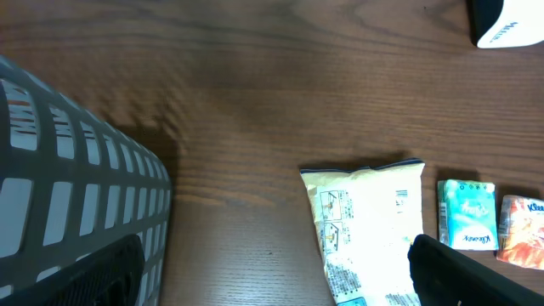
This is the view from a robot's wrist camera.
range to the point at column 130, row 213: 19.9 cm
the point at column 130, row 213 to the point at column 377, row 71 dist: 31.4 cm
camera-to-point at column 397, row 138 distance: 33.5 cm
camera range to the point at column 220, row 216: 32.1 cm
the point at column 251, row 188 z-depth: 32.5 cm
